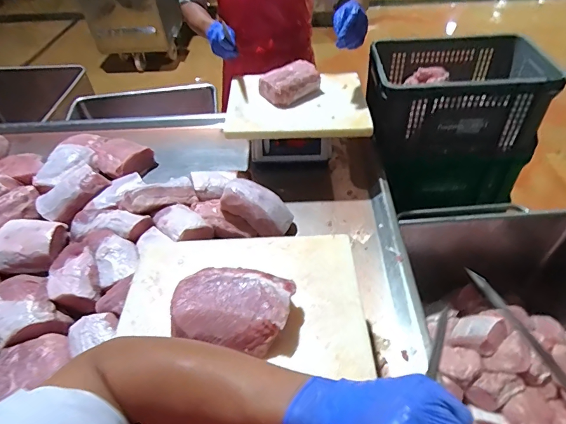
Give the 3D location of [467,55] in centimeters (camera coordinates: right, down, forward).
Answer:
(62.5, -53.0, 136.4)

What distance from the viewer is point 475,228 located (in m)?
1.148

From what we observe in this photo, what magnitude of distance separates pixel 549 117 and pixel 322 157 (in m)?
2.055

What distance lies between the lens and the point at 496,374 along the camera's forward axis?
40.26 inches

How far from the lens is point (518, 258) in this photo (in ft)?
4.253

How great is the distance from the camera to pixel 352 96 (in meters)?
1.075

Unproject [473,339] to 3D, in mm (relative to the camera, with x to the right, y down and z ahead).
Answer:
(526, 354, 1074)

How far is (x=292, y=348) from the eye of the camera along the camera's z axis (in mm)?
559

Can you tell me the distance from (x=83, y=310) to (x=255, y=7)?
3.193ft

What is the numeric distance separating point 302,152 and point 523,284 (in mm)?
889

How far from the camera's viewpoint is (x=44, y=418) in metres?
0.278

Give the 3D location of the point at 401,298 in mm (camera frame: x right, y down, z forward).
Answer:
(244, 180, 810)

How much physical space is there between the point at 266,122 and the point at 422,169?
58.7 centimetres

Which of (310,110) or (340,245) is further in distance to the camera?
(310,110)

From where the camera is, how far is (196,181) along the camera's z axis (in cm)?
101.1

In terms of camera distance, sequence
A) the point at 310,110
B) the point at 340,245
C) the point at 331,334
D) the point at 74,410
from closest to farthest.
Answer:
1. the point at 74,410
2. the point at 331,334
3. the point at 340,245
4. the point at 310,110

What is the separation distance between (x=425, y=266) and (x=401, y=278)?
18.93 inches

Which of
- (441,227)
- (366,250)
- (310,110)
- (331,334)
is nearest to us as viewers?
(331,334)

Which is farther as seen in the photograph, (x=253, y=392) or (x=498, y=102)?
(x=498, y=102)

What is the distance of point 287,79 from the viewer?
103.5 cm

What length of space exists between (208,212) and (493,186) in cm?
95.0

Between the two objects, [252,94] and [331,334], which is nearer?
[331,334]

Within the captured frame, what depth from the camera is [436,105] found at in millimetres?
1163
